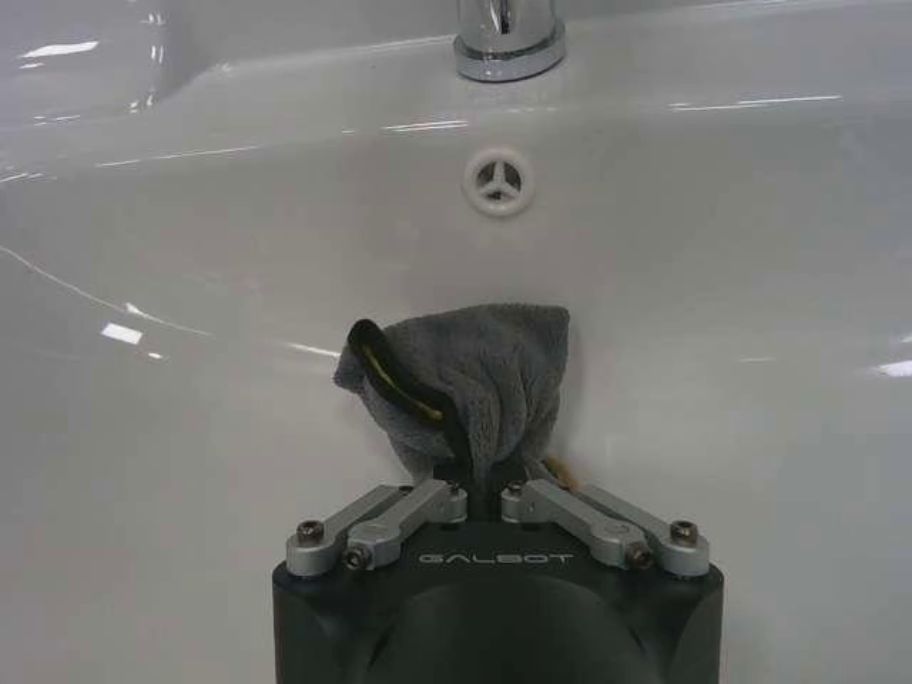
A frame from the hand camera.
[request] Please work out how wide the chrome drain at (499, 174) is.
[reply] 2.8 centimeters
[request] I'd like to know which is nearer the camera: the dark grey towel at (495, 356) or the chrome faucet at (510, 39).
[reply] the dark grey towel
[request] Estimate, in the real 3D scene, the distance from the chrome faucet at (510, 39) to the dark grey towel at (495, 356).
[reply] 13.6 centimeters
